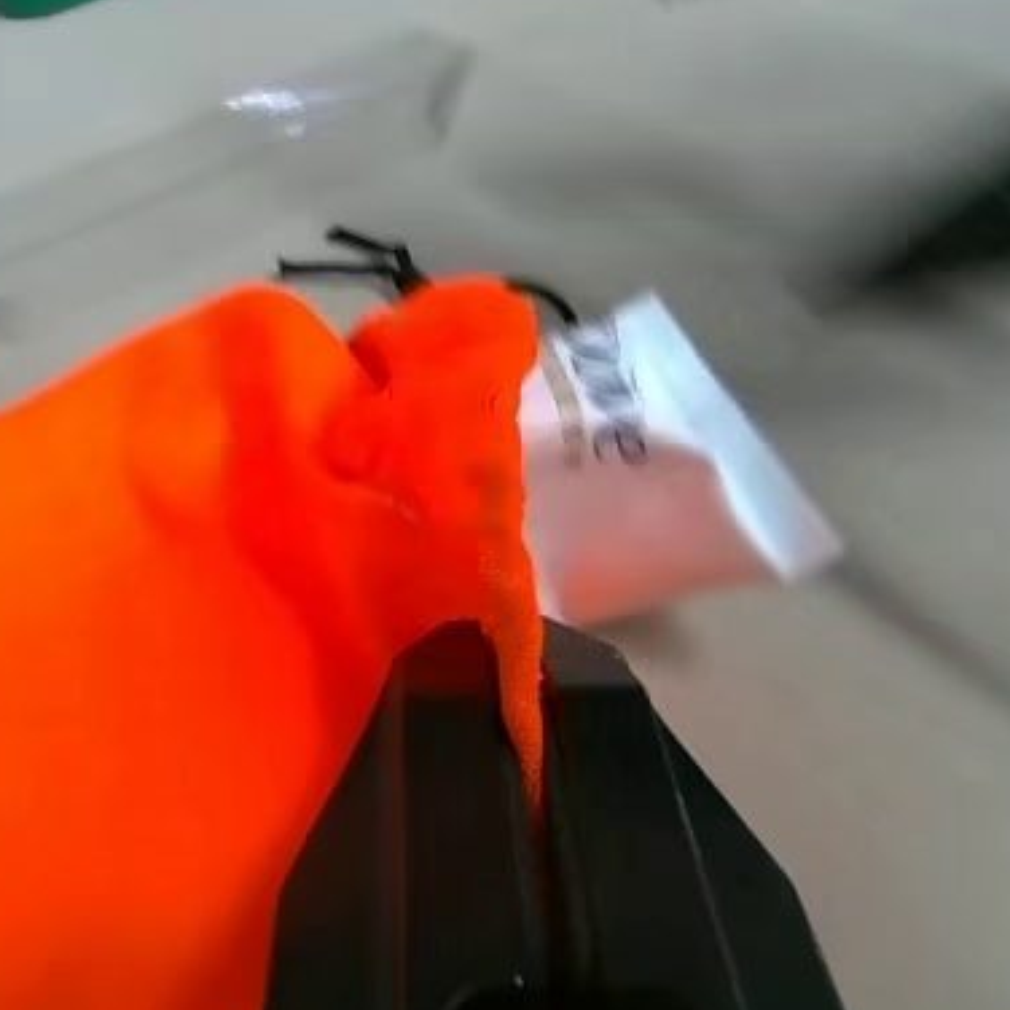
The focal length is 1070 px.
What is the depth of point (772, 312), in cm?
19.3
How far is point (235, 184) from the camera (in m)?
0.24
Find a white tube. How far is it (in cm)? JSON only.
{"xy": [662, 479], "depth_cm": 12.7}
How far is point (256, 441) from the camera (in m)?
0.14
